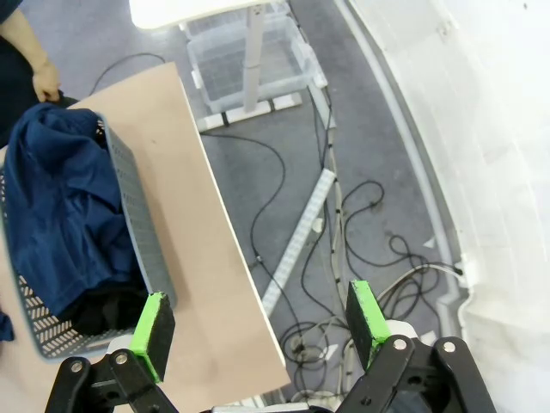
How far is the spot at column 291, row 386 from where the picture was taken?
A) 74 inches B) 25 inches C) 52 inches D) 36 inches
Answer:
C
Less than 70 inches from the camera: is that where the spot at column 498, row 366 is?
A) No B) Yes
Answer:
B
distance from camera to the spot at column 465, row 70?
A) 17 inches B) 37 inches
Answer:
B
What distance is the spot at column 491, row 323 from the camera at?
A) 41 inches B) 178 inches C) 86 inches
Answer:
A
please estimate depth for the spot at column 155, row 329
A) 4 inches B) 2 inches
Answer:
A
